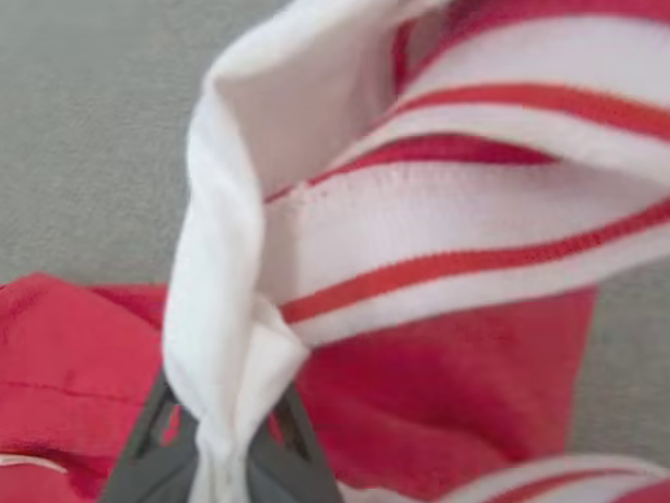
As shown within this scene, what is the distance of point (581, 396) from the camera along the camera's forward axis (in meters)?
0.213

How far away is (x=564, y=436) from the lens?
0.202 meters

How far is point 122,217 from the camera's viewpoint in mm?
289

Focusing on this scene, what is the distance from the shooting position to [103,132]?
315 millimetres

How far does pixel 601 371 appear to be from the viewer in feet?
0.708

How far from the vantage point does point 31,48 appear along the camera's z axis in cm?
36.4

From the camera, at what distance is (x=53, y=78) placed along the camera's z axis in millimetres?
345

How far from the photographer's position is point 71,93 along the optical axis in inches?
13.19
